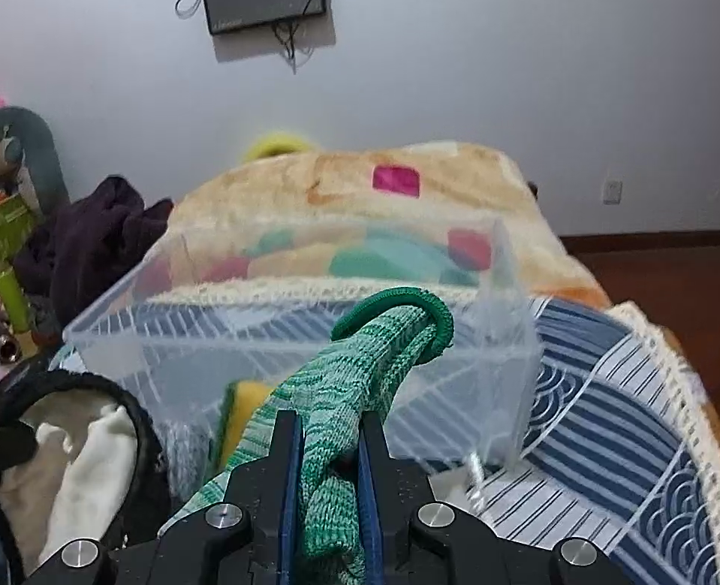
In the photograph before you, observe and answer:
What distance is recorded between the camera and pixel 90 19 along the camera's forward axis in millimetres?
1294

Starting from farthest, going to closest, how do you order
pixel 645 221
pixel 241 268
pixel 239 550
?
pixel 645 221, pixel 241 268, pixel 239 550

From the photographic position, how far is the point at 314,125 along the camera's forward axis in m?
1.55

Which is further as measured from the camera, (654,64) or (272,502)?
(654,64)

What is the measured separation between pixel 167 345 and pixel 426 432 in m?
0.14

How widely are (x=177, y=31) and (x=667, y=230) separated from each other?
2109 millimetres

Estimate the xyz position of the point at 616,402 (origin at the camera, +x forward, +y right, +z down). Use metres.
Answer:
(0.234, 0.150, 0.061)

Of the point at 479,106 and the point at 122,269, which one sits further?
the point at 479,106

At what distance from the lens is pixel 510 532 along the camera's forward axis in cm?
18.6

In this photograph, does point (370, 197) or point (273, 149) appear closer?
point (370, 197)

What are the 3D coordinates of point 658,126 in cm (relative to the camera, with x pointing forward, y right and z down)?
(149.1, 120.2, -66.9)

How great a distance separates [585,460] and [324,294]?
0.25 metres

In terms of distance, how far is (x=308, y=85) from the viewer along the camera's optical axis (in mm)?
1477

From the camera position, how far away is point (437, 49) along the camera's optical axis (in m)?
1.41

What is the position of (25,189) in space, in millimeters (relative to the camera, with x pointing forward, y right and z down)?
(1411, -1266, -416)

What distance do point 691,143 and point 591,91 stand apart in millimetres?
546

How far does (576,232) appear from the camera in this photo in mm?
1733

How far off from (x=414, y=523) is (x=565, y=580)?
0.03 m

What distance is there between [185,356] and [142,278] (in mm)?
120

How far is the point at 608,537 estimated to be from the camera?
16.9 centimetres

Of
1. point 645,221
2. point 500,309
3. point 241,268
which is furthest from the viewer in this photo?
point 645,221

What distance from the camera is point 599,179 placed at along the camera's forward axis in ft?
5.31

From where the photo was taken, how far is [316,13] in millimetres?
1292
